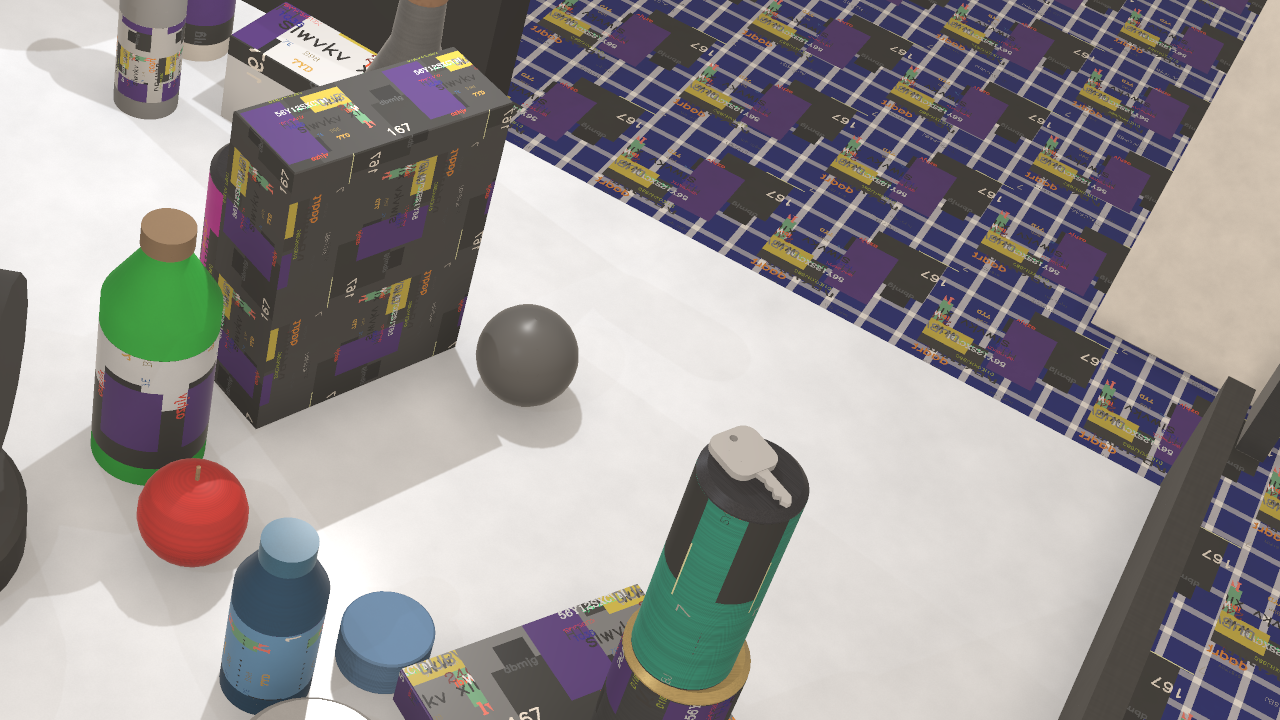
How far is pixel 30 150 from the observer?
1.332 m

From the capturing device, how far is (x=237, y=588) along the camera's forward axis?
1.004 metres

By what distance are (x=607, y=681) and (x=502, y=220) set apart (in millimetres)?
499

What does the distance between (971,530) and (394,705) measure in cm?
42.1

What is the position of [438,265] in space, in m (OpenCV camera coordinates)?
(-0.126, -0.059, 1.215)

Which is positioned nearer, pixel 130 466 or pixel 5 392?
pixel 5 392

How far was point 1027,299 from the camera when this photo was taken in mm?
2819

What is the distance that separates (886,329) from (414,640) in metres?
1.692

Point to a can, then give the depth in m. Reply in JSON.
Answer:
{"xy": [715, 572], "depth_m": 0.879}

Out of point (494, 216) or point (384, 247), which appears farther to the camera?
point (494, 216)

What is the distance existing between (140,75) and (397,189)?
0.322m

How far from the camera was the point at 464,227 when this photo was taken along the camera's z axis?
1.206 m

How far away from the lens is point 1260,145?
8.332ft

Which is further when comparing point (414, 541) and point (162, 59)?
point (162, 59)

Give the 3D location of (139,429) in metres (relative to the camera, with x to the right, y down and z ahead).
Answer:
(-0.288, 0.040, 1.114)

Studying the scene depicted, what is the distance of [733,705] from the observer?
969 millimetres

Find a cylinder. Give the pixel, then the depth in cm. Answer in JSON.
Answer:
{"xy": [382, 639], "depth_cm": 107.5}

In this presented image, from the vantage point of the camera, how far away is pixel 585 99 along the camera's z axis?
290.9cm

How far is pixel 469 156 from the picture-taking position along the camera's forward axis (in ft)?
3.805
